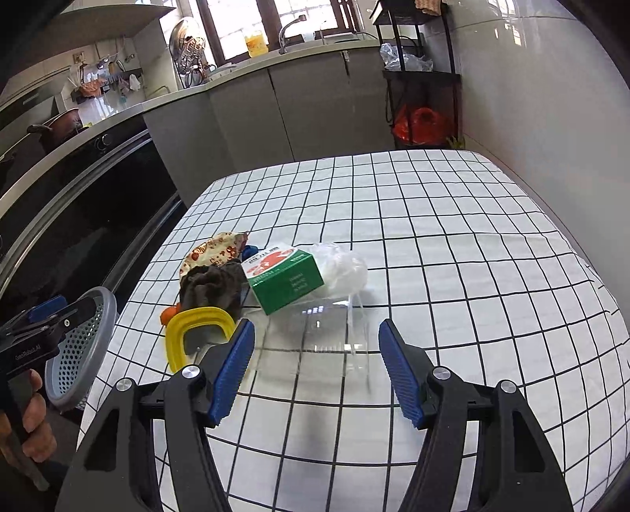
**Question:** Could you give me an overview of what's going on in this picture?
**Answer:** A robot gripper with blue pads reaches over a white table in a kitchen, where a small pile of items includes a green box, a clear plastic container and something with a yellow rim. Behind the table are grey cabinets, a sink under a window and a black shelf rack. On the left, a hand holds another gripper-like device near a grey basket.

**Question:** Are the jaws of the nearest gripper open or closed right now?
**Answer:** The gripper is open.

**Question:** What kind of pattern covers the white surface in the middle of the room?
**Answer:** A grid of black lines

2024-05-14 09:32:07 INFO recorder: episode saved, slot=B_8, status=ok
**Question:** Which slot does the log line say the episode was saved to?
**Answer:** The episode was saved to slot B_8.

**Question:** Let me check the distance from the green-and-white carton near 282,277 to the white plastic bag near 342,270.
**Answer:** approximately 5.1 centimeters

